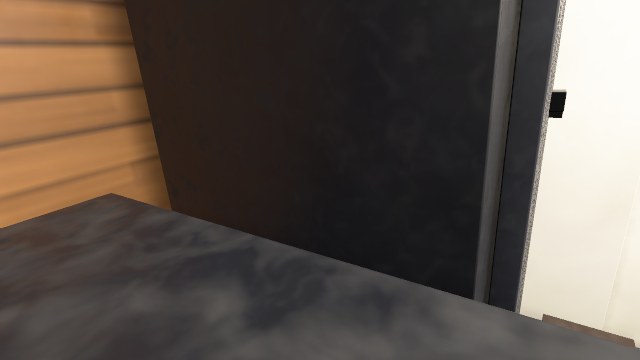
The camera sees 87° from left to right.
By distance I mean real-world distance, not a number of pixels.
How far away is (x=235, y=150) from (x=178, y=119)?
12.6cm

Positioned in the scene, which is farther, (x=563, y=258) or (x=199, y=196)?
(x=563, y=258)

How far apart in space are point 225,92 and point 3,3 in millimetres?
348

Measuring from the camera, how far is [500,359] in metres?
0.144

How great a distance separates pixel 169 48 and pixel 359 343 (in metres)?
0.486

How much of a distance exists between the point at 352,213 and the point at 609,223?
1122 mm

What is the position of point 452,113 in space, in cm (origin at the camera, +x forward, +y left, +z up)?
(30.1, -11.8, 5.9)

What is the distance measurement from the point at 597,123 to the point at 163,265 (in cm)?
125.0

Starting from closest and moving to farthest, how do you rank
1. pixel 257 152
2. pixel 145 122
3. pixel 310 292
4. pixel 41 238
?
pixel 310 292 → pixel 41 238 → pixel 257 152 → pixel 145 122

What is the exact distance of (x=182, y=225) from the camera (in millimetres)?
293

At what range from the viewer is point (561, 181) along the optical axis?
1.119 metres

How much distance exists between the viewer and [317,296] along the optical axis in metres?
0.191

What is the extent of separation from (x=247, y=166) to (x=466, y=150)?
0.944 feet

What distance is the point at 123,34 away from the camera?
0.614 meters

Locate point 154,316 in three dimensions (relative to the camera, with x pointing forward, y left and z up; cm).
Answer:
(18.5, 9.0, -7.4)

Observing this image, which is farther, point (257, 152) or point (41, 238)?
point (257, 152)

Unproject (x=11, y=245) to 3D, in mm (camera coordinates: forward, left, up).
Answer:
(279, 253, -54)

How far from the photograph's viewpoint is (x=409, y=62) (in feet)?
1.012

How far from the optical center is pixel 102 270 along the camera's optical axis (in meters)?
0.233

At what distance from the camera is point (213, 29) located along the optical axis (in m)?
0.430

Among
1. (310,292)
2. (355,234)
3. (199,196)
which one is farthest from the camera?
(199,196)

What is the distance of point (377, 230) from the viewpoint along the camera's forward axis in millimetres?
384
